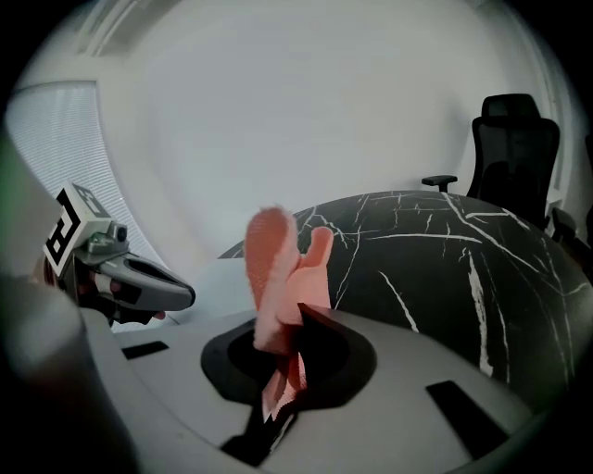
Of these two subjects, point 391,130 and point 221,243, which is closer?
point 391,130

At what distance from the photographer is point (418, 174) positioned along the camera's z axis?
57.8 centimetres

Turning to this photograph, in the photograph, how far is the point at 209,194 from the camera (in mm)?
775

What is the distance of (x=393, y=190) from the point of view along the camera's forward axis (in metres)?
0.641

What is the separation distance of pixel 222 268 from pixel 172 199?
1.044 metres

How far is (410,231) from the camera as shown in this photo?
0.191 meters

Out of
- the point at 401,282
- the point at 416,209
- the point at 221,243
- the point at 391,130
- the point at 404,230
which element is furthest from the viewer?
the point at 221,243

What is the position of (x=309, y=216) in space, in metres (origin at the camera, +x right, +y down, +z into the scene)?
(0.040, -0.061, 0.420)

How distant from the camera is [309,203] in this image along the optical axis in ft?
2.420

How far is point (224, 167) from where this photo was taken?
68.7cm

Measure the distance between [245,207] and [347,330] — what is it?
0.832 m

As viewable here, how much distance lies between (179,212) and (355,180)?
1194 millimetres

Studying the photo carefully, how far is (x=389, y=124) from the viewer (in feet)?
1.611

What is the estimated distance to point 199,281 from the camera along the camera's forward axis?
7.96 inches

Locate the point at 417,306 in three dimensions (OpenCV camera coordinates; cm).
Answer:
(11.8, 6.9, 10.3)

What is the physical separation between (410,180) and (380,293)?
2.588 ft

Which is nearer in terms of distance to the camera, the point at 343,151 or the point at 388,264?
the point at 388,264

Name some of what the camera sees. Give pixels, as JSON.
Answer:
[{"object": "cloth", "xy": [273, 264]}]
